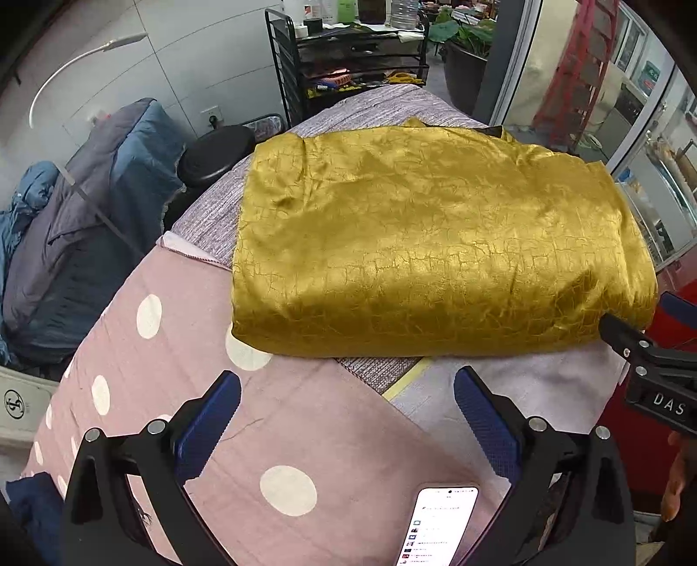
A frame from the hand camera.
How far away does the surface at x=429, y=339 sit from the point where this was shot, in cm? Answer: Roughly 20.1 cm.
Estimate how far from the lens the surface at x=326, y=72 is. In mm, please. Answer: It's about 463 mm away.
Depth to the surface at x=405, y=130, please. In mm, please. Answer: Depth: 237 mm.
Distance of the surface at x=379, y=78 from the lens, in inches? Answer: The surface at x=379, y=78 sits about 19.3 in away.
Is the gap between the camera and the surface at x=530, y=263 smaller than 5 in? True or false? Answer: false
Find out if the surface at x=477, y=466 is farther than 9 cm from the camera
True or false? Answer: true
